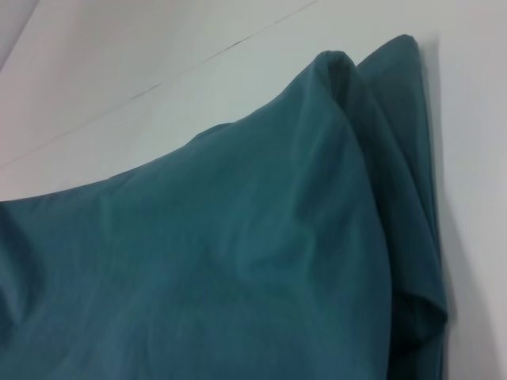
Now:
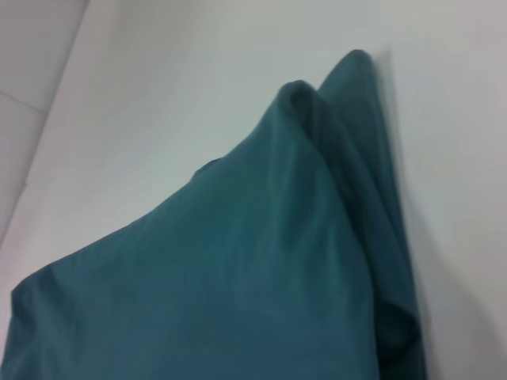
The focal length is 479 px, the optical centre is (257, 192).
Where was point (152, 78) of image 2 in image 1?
[102, 132]
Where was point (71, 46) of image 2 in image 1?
[14, 40]
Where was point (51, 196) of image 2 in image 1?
out of view
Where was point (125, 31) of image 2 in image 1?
[79, 50]
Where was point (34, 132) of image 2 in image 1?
out of view
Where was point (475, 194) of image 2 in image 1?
out of view
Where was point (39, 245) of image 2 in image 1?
out of view
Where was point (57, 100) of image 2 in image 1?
out of view
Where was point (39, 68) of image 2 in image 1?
out of view
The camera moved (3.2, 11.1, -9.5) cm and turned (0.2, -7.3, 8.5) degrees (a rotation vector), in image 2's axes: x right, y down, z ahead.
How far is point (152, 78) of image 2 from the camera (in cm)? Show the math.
Match in image 1: (102, 132)
Lens distortion: small
Corrected for the turn = (102, 132) rotated by (-0.2, 7.3, -8.5) degrees = (160, 154)
Shift in y = 154 − 78 = 76 px
Pixels from centre = 154 − 192 = -38 px
Depth = (focal length × move down − pixels from centre × move ahead) / shift = (479 × 11.1 − (-38) × (-9.5)) / 76 = (5316.9 − 361) / 76 = 4955.9 / 76 = 65.2 cm
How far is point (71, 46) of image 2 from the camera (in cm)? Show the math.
Match in image 1: (14, 40)
Lens distortion: small
Corrected for the turn = (14, 40) rotated by (-0.2, 7.3, -8.5) degrees = (68, 81)
Shift in y = 81 − 46 = 35 px
Pixels from centre = 81 − 192 = -111 px
Depth = (focal length × move down − pixels from centre × move ahead) / shift = (479 × 11.1 − (-111) × (-9.5)) / 35 = (5316.9 − 1054.5) / 35 = 4262.4 / 35 = 121.8 cm
